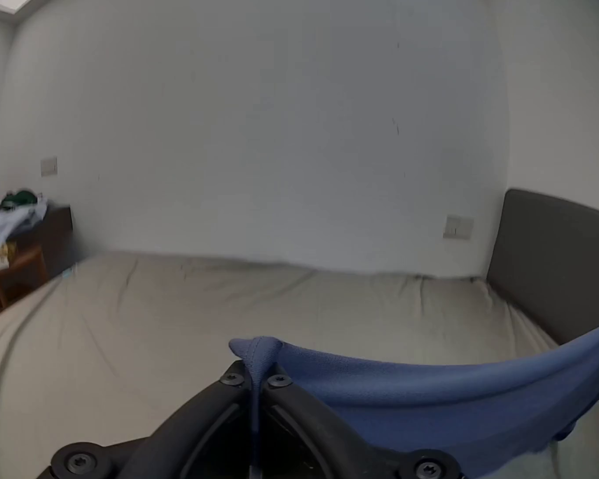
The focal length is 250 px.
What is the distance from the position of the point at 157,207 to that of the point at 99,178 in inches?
15.06

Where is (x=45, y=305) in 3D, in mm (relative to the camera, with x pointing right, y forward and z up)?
(-830, 505, -211)

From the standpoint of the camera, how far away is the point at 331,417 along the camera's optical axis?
0.06 meters

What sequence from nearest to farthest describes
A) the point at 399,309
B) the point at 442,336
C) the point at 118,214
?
the point at 442,336
the point at 399,309
the point at 118,214

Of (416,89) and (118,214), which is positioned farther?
(118,214)

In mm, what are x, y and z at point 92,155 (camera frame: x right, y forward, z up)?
(-1017, 915, 451)

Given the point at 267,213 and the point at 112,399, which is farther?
the point at 267,213

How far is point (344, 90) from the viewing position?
2.960ft

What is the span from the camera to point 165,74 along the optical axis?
0.84 metres

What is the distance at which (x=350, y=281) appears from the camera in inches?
39.21

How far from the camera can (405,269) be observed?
1.12m

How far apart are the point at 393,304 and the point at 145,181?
3.799 ft

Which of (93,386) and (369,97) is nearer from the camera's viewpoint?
(93,386)

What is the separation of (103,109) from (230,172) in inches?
30.09

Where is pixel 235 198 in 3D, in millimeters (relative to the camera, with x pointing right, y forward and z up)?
(-262, 1011, 173)

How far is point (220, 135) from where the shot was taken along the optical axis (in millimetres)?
937

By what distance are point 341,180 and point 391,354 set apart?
2.242 ft

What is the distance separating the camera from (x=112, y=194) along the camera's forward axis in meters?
0.98

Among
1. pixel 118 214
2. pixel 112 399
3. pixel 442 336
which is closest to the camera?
pixel 112 399

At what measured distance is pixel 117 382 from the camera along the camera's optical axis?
36.0 cm

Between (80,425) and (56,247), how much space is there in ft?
3.69

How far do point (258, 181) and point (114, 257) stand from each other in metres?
0.78

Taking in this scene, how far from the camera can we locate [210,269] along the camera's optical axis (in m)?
0.96
